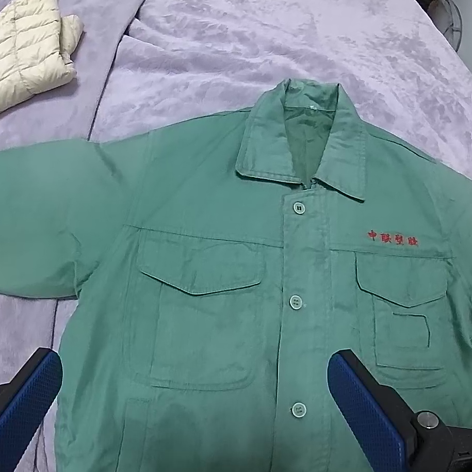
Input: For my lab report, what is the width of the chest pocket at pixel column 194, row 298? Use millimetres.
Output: 138 millimetres wide.
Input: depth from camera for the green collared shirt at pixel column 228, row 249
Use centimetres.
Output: Its depth is about 34.0 centimetres.
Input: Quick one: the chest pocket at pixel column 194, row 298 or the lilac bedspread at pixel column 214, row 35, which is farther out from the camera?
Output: It's the lilac bedspread.
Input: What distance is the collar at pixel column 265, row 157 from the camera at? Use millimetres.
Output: About 367 millimetres from the camera.
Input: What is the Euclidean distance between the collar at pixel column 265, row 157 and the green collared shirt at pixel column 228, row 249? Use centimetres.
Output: roughly 12.8 centimetres
